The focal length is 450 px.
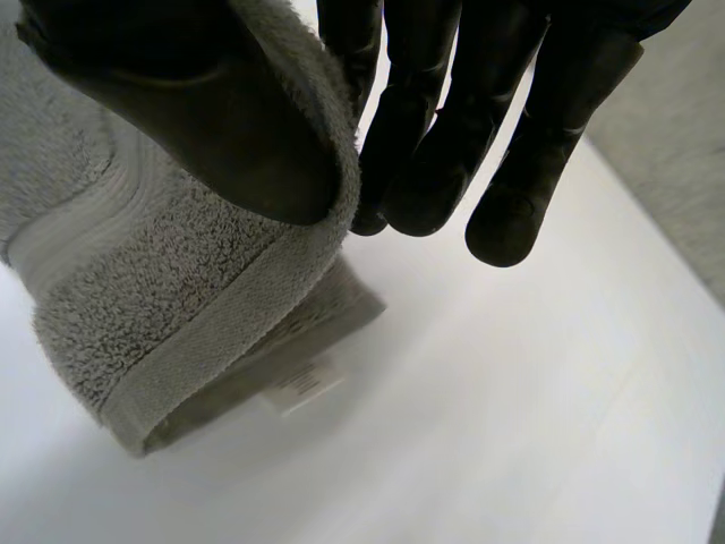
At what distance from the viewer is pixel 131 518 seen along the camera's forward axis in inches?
7.42

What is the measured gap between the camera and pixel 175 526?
193 millimetres

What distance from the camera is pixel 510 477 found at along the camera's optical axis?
0.289m

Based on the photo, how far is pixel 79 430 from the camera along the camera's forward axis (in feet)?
0.634

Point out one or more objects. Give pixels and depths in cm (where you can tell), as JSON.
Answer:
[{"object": "towel", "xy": [182, 316]}, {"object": "small white label", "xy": [296, 387], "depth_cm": 24.6}, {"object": "bare tabletop", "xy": [510, 431], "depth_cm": 30.5}]

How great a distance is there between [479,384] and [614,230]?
0.323 metres

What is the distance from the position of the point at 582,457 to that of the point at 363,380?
7.49 inches

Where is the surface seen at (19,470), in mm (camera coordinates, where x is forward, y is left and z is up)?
(179, 137, -82)

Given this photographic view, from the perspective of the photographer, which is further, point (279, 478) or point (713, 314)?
point (713, 314)

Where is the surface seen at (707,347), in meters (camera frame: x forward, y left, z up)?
(0.502, -0.397, -0.090)

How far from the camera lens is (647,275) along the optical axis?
1.661 ft

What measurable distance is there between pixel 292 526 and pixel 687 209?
599 mm

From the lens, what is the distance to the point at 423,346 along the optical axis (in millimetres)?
300

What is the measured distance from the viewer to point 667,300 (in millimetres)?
505

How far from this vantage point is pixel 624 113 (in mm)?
569

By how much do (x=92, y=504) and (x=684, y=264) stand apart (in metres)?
0.671

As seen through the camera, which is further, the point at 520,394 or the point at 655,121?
the point at 655,121

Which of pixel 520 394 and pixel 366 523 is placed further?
pixel 520 394
